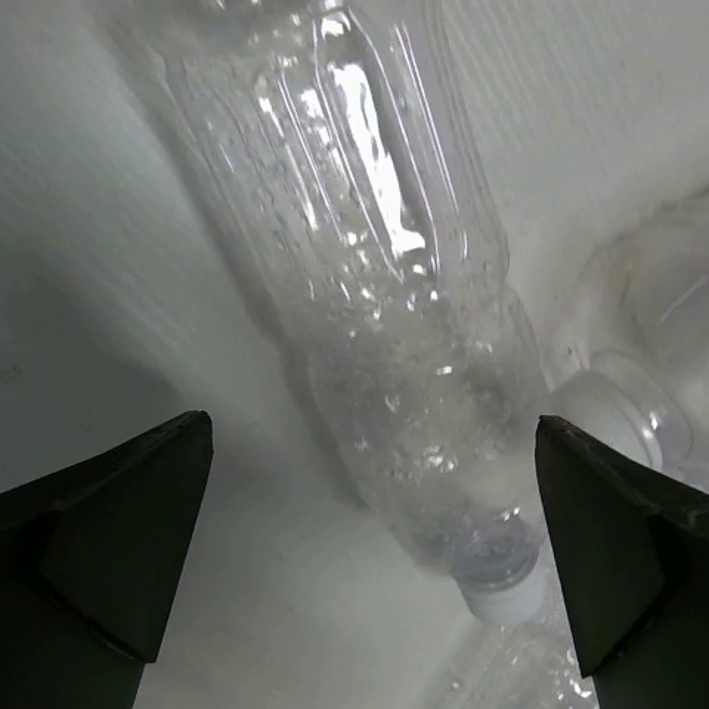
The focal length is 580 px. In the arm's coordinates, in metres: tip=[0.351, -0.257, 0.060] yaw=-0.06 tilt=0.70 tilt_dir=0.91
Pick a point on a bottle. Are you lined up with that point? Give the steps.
Bottle: pixel (318, 110)
Where the gripper would land, going straight down: (315, 371)
Gap right in the image: about 0.004 m
Gap up in the image: about 0.078 m
Image right, in the arm's axes = (cos(yaw), sin(yaw)) = (cos(-0.06), sin(-0.06)) = (0.998, -0.060)
Image up, in the arm's axes = (-sin(yaw), cos(yaw)) = (0.060, 0.998)
Move = gap right * image right + gap up * image up = 0.004 * (0.998, -0.060) + 0.078 * (0.060, 0.998) = (0.009, 0.078) m
New position = tip + move = (0.351, -0.257) + (0.009, 0.078) = (0.360, -0.179) m
Distance to move = sqrt(0.009^2 + 0.078^2) = 0.079 m
Lined up (within 0.02 m)? 0.079 >= 0.02, so no
